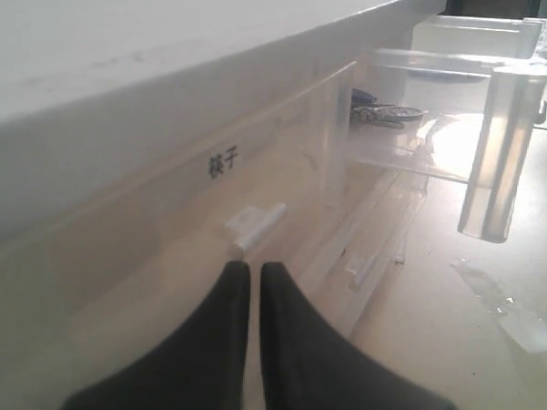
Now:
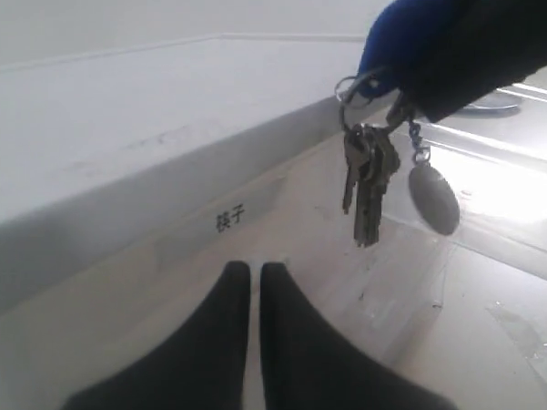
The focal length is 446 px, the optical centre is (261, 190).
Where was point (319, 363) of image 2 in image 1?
on the gripper
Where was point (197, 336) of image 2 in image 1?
on the gripper
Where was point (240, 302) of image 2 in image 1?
on the gripper
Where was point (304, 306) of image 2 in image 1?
on the gripper
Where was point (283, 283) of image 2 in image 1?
on the gripper
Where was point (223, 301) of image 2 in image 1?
on the gripper
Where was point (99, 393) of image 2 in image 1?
on the gripper
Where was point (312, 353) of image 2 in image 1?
on the gripper
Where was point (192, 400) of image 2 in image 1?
on the gripper
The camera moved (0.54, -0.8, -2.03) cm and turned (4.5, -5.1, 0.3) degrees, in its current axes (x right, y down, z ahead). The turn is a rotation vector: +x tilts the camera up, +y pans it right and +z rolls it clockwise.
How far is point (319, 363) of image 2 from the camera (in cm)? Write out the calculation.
In image 1: it moves with the camera, so can't triangulate
Depth by eye ~ 6.5 cm
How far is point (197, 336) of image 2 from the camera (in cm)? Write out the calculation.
In image 1: it moves with the camera, so can't triangulate
Depth by eye ~ 7.6 cm
